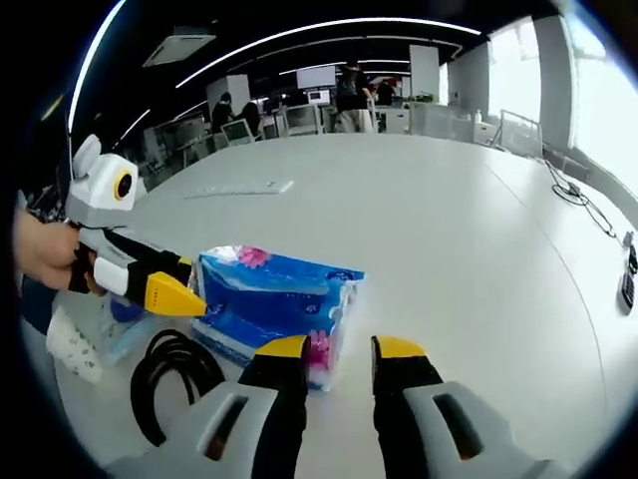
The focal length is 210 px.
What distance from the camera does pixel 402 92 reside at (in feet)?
13.668

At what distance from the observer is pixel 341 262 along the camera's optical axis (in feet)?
0.657

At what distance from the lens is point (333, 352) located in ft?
0.402

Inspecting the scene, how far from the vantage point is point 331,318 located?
0.126 meters

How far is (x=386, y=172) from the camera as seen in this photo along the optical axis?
0.383 metres

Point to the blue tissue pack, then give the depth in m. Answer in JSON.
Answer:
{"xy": [274, 304], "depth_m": 0.135}

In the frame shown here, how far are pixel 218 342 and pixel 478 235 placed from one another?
28.9 centimetres

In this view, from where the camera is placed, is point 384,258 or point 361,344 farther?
point 384,258

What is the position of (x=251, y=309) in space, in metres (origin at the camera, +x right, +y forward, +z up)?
(-0.061, 0.141, -0.048)

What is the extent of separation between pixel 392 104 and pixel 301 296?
5.547m

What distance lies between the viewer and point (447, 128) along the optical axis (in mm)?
1373

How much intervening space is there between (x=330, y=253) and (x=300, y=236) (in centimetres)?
4.9

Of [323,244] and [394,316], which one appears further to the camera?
[323,244]

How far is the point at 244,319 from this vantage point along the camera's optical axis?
146 millimetres

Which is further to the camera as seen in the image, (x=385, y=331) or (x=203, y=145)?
(x=203, y=145)

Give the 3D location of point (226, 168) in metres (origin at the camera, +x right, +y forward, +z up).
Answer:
(-0.337, 0.562, 0.238)

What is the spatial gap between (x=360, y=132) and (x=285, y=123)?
961 millimetres

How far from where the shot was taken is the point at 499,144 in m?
1.120
